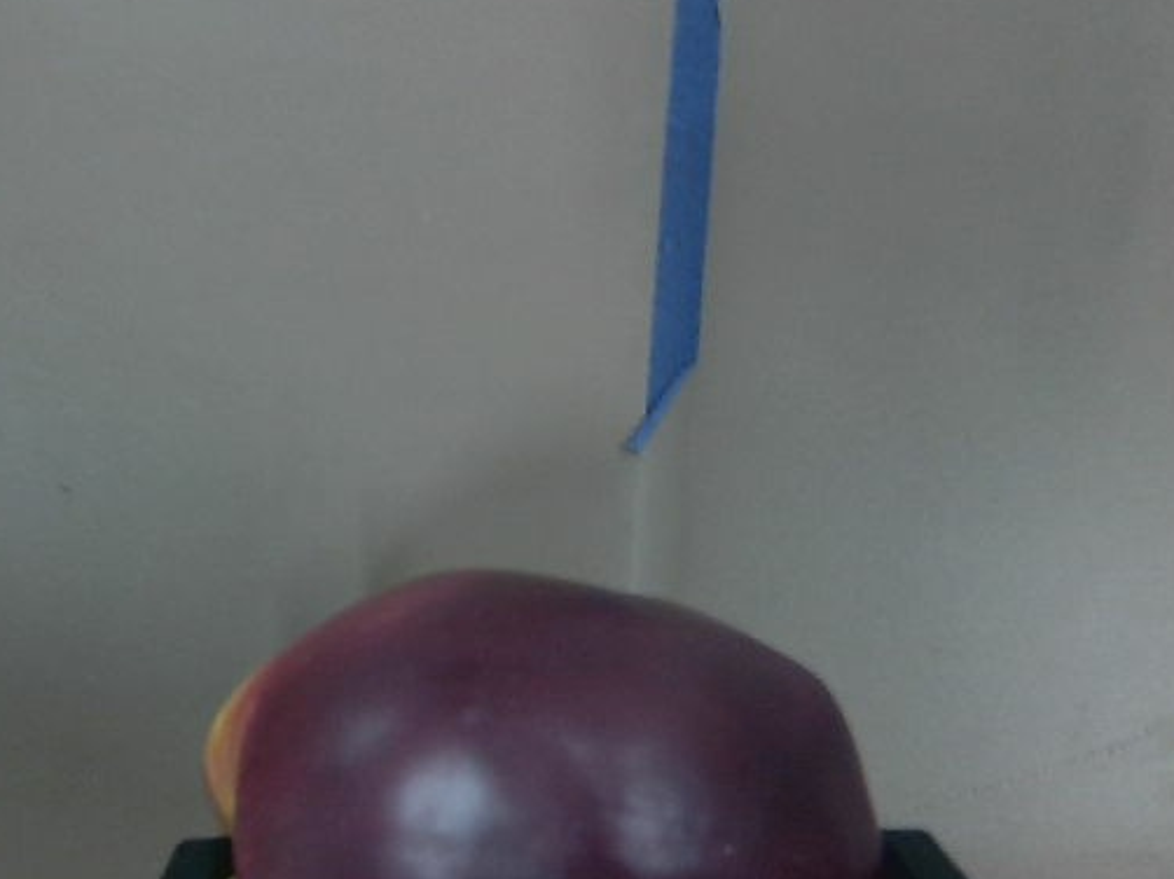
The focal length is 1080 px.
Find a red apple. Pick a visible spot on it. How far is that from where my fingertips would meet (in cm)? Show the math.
Where the fingertips would meet: at (546, 861), depth ≈ 16.0 cm
Red apple: at (527, 803), depth ≈ 12.9 cm
Ahead = object depth - fingertip depth = 12.9 - 16.0 = -3.1 cm
Right of the fingertips ≈ -0.5 cm
Down from the fingertips ≈ -1.8 cm
Distance = sqrt(ahead^2 + right^2 + down^2) = sqrt((-3.1)^2 + (-0.5)^2 + (-1.8)^2) = 3.6 cm
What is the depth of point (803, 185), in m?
0.202
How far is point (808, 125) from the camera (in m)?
0.200
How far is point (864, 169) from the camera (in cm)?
20.3
